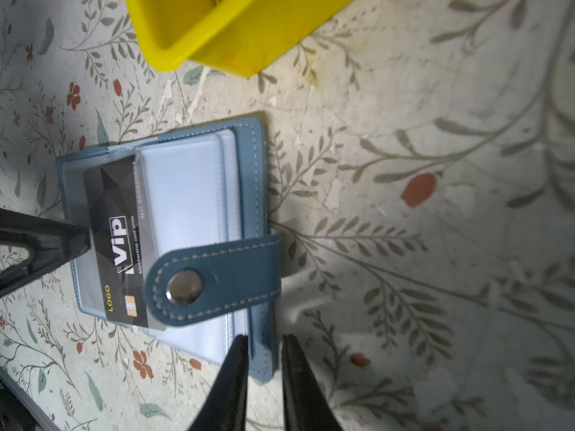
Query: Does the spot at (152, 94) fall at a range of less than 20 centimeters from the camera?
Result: yes
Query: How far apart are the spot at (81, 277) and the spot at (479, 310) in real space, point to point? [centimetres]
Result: 20.3
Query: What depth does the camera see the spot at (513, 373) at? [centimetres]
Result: 7.5
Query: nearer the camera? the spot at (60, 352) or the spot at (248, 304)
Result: spot at (248, 304)
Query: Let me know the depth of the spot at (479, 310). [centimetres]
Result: 7.7
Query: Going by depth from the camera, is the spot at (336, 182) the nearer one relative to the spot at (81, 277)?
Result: yes
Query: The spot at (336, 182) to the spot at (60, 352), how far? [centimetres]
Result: 26.3
